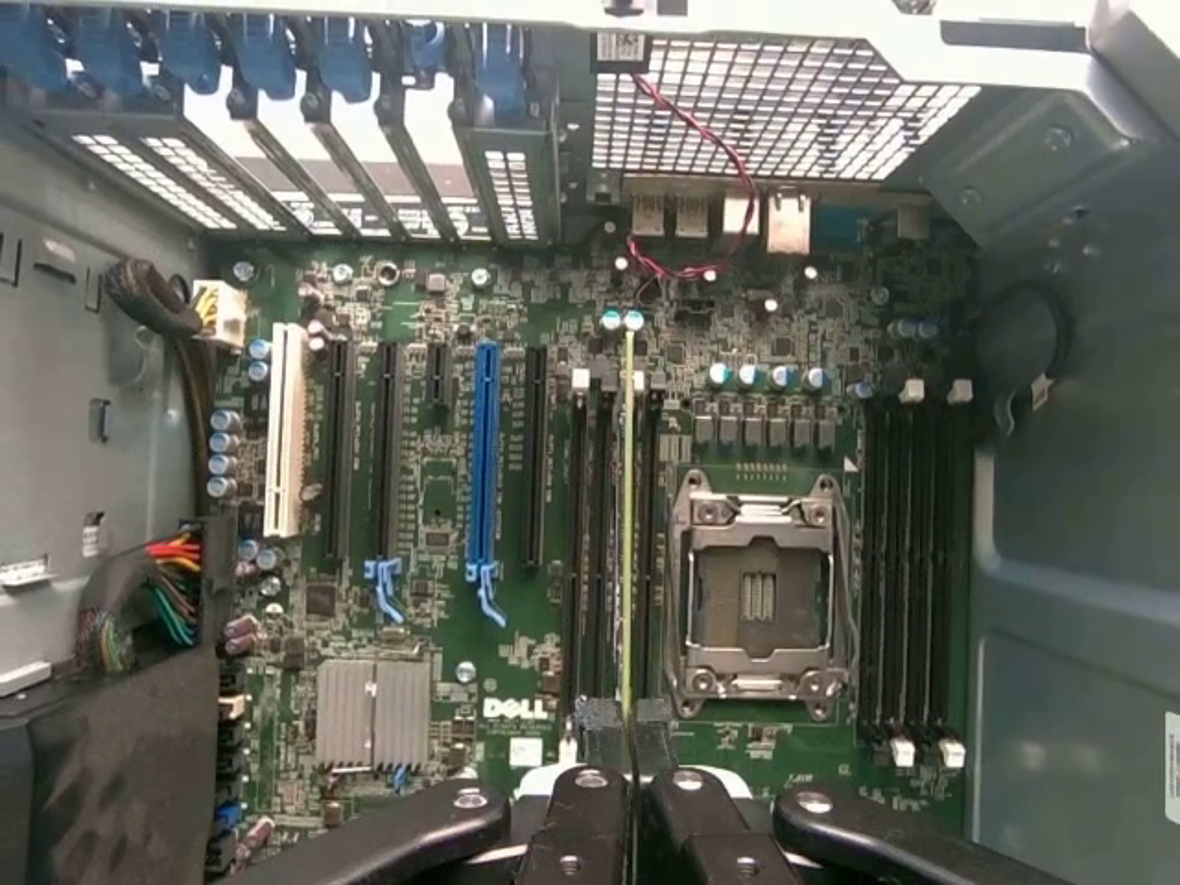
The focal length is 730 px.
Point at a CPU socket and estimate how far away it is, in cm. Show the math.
Location: (756, 613)
Edges: (755, 699), (761, 495)
Apparent span = sqrt((761 - 755)**2 + (699 - 495)**2) = 204 px
True span ~ 8.5 cm
Depth = focal length * true span / apparent span = 730 * 8.5 / 204 = 30.4 cm
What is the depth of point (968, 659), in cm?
30.6
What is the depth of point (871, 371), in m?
0.310
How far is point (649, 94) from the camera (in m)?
0.203
